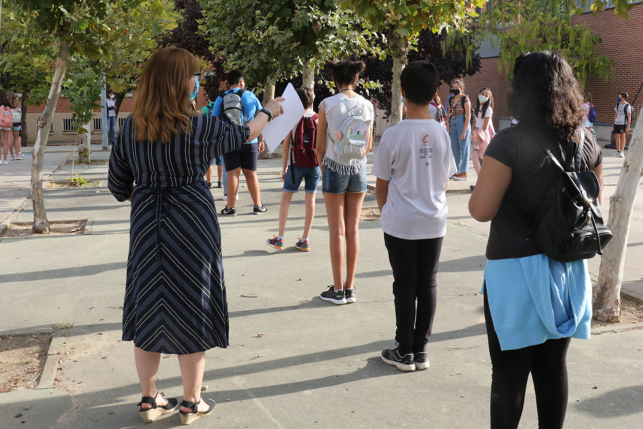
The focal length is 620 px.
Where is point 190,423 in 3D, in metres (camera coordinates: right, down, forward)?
(-0.69, 1.11, 3.26)

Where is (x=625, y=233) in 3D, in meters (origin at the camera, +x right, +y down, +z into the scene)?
(2.34, 0.15, 4.74)

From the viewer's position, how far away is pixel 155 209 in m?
3.05

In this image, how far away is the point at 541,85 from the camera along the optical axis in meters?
2.33

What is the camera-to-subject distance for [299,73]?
591 inches

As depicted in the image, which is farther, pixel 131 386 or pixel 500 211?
pixel 131 386

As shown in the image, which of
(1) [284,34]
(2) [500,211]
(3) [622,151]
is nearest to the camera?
(2) [500,211]

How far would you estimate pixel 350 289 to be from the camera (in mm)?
5273

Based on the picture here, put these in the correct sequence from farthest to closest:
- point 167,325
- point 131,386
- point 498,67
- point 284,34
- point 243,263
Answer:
1. point 498,67
2. point 284,34
3. point 243,263
4. point 131,386
5. point 167,325

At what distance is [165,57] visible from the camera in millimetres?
2980

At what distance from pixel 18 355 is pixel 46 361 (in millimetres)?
313

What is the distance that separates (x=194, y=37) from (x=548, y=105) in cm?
1821

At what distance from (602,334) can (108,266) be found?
4625 millimetres

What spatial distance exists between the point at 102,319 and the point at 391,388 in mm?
2402

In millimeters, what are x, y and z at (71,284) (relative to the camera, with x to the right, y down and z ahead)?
(-2300, 644, 5676)

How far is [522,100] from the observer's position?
2.38 metres

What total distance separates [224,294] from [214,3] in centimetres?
1183

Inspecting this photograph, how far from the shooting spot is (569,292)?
2.46 metres

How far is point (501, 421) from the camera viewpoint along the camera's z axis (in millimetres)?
2525

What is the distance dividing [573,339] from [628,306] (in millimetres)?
1010

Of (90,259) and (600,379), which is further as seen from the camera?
(90,259)

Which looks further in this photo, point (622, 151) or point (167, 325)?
point (622, 151)

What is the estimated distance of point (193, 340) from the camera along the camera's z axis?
311 centimetres
